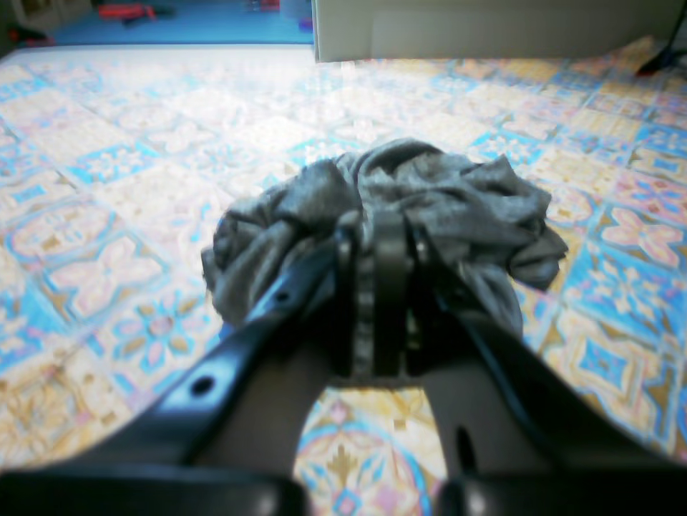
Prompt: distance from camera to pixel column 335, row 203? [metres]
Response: 0.279 m

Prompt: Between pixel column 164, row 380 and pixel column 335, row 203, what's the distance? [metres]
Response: 0.161 m

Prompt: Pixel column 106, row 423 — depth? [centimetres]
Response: 24.2 cm

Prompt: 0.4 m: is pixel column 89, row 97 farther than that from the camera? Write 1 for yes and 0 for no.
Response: 1

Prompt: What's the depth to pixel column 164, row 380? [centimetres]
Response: 26.1 cm

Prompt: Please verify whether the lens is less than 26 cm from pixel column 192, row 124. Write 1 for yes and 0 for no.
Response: 0

